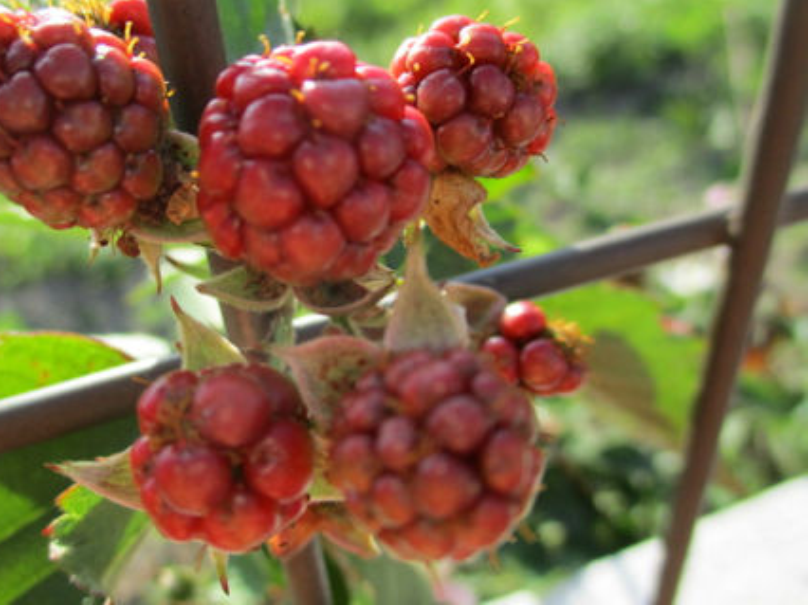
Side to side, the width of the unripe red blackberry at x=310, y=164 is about 1.8 cm.
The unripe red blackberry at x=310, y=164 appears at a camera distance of 9.3 cm.
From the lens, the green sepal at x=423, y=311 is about 10.0 cm away.
